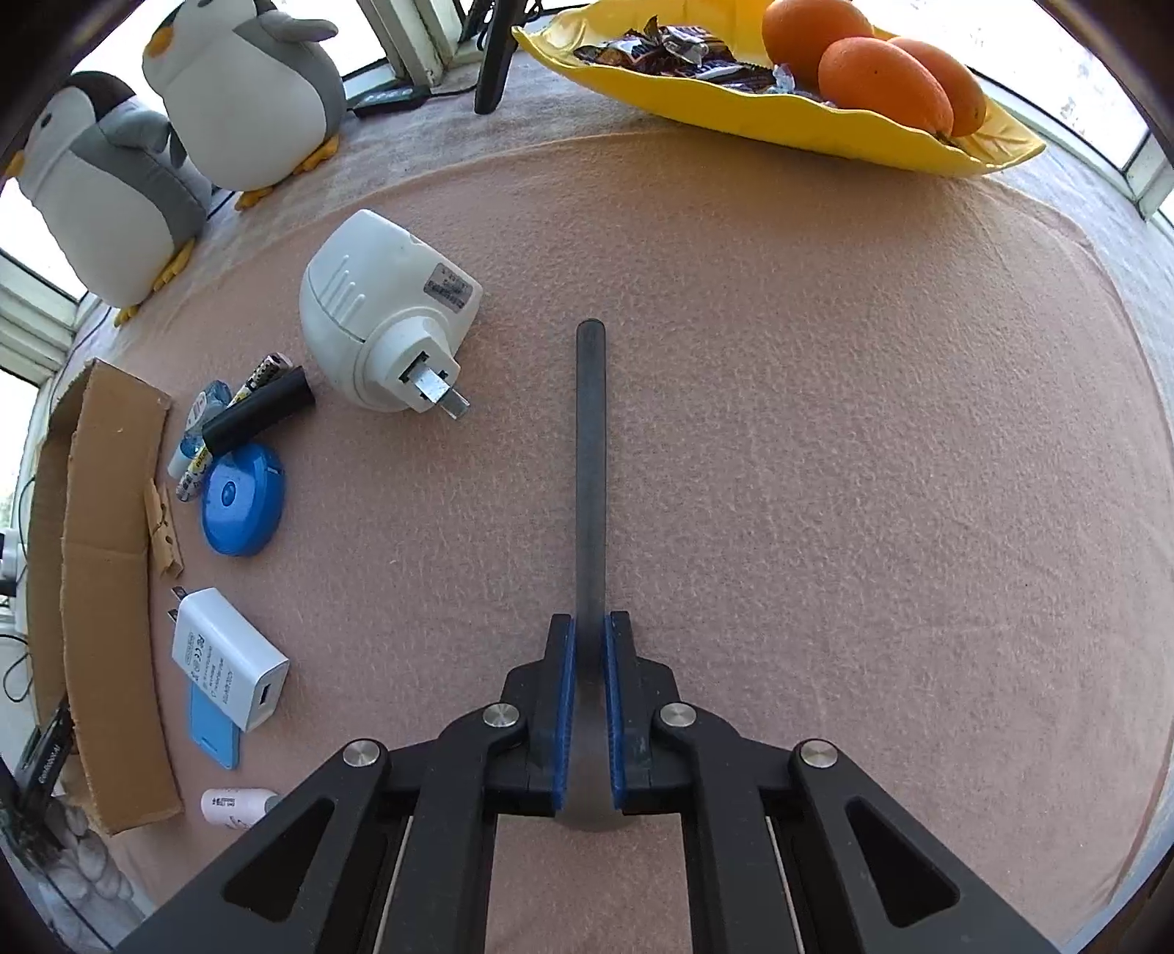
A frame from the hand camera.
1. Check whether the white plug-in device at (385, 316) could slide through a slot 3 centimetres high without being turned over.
no
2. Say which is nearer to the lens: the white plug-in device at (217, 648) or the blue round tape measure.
white plug-in device
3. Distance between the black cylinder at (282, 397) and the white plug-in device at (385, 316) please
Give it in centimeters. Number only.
7.5
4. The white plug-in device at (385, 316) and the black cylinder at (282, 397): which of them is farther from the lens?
black cylinder
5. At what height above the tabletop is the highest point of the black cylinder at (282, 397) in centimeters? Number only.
2.8
